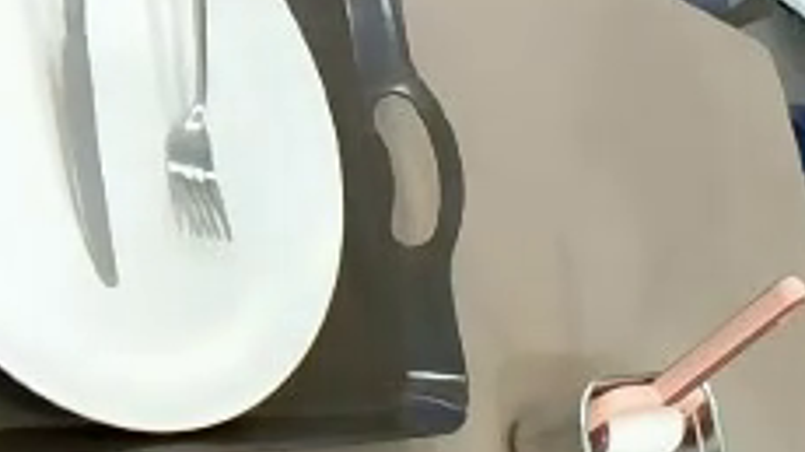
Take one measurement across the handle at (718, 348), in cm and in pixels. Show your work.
Actual size ≈ 11.0 cm
Endpoints: (659, 397), (803, 280)
Size in the image = sqrt((803 - 659)^2 + (397 - 280)^2) = 186 px
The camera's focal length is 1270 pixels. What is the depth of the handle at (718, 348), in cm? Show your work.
Distance = focal length * actual size / size in the image = 1270 * 11.0 / 186 = 75.1 cm
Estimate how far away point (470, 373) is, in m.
0.70
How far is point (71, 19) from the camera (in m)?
0.47
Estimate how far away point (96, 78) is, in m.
0.49
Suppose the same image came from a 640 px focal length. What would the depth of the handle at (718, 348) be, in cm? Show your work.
Distance = focal length * actual size / size in the image = 640 * 11.0 / 186 = 37.8 cm
